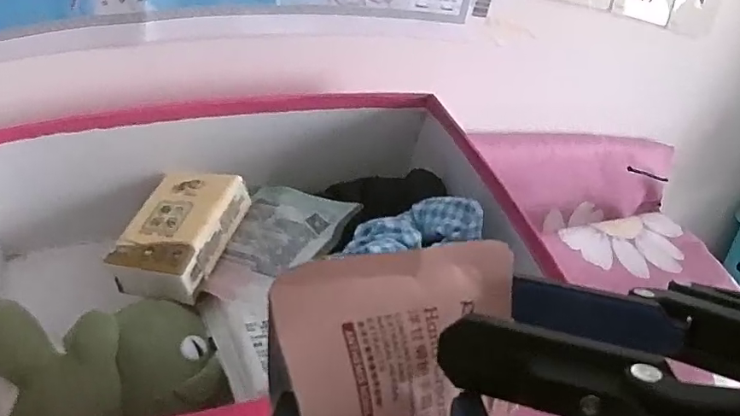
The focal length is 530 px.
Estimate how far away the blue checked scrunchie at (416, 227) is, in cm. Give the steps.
True span ≈ 6.7 cm
Opposite edges: (354, 233), (483, 214)
Span in the image = √((483 - 354)² + (233 - 214)²) = 130 px
Depth = focal length · true span / span in the image = 530 · 6.7 / 130 = 27.3 cm
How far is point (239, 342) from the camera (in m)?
0.225
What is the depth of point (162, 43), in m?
0.260
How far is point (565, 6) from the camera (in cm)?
34.7
